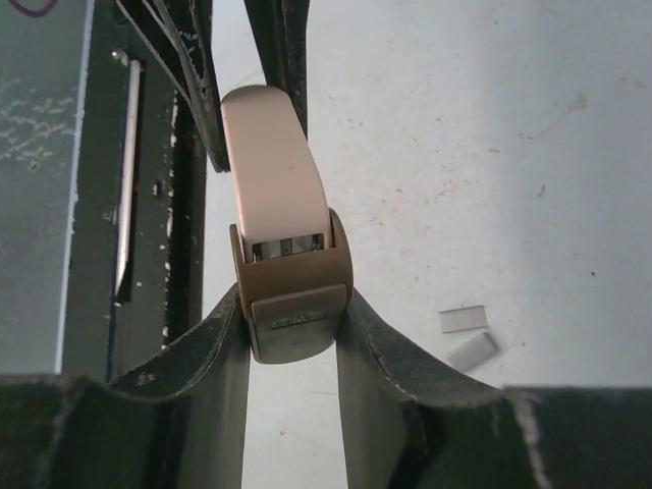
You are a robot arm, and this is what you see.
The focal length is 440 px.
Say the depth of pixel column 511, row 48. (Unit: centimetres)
I'd estimate 28.4cm.
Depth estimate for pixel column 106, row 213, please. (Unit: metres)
The camera is 0.392m from pixel column 106, row 213.
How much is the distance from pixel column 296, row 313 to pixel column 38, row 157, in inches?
Roughly 18.1in in a straight line.
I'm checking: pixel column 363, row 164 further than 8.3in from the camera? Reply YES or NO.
YES
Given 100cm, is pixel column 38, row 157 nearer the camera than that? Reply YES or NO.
YES
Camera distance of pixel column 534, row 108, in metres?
Somewhere near 0.273m.
